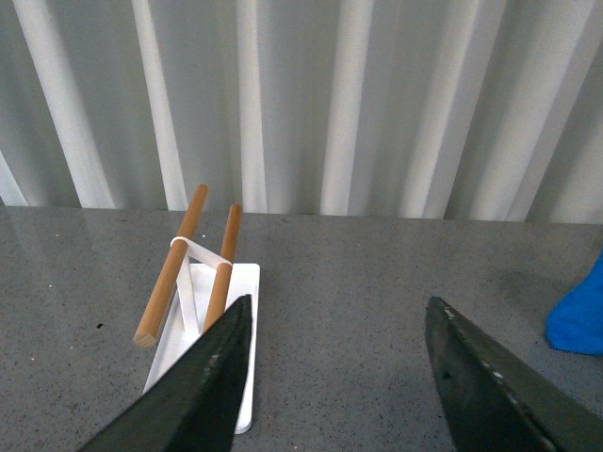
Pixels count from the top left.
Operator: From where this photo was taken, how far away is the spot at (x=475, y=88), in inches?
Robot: 23 in
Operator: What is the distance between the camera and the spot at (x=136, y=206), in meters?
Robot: 0.71 m
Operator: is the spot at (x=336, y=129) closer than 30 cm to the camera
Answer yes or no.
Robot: no
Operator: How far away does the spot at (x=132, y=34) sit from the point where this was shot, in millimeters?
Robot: 549 mm
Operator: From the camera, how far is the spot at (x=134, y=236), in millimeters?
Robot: 610 mm
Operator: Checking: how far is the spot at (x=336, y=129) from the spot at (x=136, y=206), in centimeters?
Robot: 40 cm
